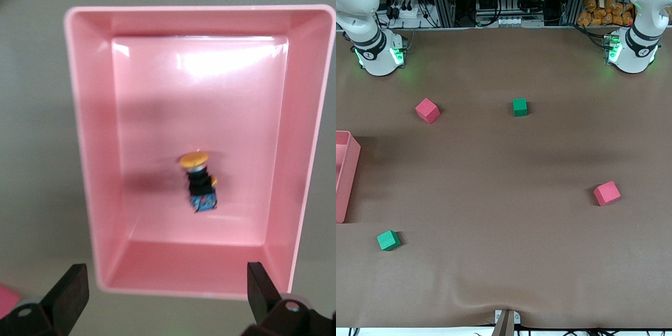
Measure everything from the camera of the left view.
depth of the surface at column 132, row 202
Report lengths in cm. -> 41.7 cm.
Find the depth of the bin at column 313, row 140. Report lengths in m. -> 0.260 m.
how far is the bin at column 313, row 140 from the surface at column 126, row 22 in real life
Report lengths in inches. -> 8.8 in.
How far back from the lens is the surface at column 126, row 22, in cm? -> 28.0 cm.
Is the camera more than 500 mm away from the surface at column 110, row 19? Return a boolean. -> False
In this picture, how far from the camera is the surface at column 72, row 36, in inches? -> 10.2 in.
